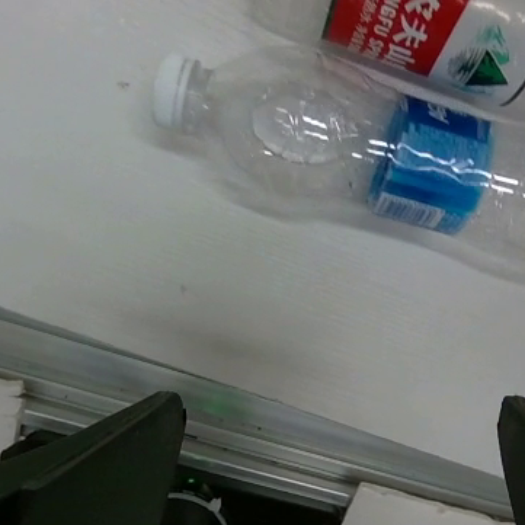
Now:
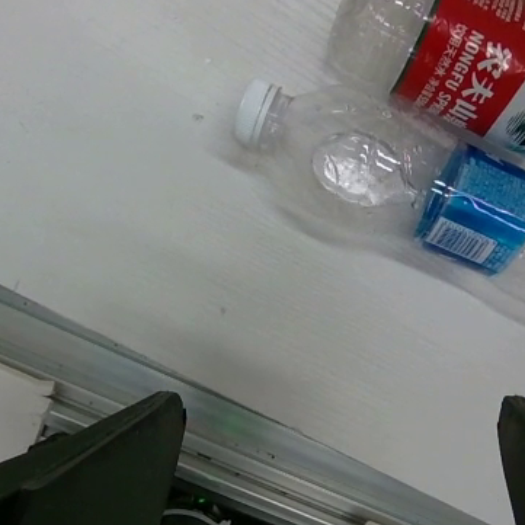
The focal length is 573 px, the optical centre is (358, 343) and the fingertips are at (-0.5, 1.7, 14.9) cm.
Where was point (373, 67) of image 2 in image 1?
[295, 15]
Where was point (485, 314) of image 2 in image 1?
[454, 269]
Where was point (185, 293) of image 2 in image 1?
[141, 278]
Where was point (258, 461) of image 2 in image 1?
[244, 435]
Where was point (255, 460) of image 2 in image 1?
[241, 434]
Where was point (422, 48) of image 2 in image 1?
out of view
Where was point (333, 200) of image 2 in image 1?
[275, 173]
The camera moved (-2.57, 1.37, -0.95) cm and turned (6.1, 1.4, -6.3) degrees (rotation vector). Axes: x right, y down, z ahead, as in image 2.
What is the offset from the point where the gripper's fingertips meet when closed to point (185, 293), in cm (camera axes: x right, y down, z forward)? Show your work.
In image 1: (141, 278)
Lens distortion: small
Corrected for the turn = (141, 278) rotated by (-6.1, -1.4, 6.3) degrees = (132, 315)
Parallax in x = 132 - 185 = -53 px
Pixels from centre = 132 - 358 = -226 px
Depth = (focal length * move right - pixels from centre * move ahead) / parallax = (573 * (-2.57) - (-226) * (-0.95)) / (-53) = (-1472.61 - 214.7) / (-53) = -1687.31 / (-53) = 31.8 cm
Right of the camera = (x - centre x) * depth / focal length = (185 - 358) * 31.8 / 573 = -9.6 cm
Down from the camera = (y - centre y) * depth / focal length = (293 - 343) * 31.8 / 573 = -2.8 cm
Offset = (right, down, depth) - fingertips = (-9.6, -2.8, 31.8) - (-0.5, 1.7, 14.9) = (-9.1, -4.5, 16.9) cm
Is that point where the fingertips would close? no
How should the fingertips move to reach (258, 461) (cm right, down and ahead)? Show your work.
In image 1: (244, 435)
Lens distortion: small
Corrected for the turn = (244, 435) rotated by (-6.1, -1.4, 6.3) degrees = (214, 485)
Parallax in x = 214 - 258 = -44 px
Pixels from centre = 214 - 358 = -144 px
Depth = (focal length * move right - pixels from centre * move ahead) / parallax = (573 * (-2.57) - (-144) * (-0.95)) / (-44) = (-1472.61 - 136.8) / (-44) = -1609.41 / (-44) = 36.6 cm
Right of the camera = (x - centre x) * depth / focal length = (258 - 358) * 36.6 / 573 = -6.4 cm
Down from the camera = (y - centre y) * depth / focal length = (461 - 343) * 36.6 / 573 = 7.5 cm
Offset = (right, down, depth) - fingertips = (-6.4, 7.5, 36.6) - (-0.5, 1.7, 14.9) = (-5.9, 5.8, 21.7) cm
Is that point where the fingertips would close? no
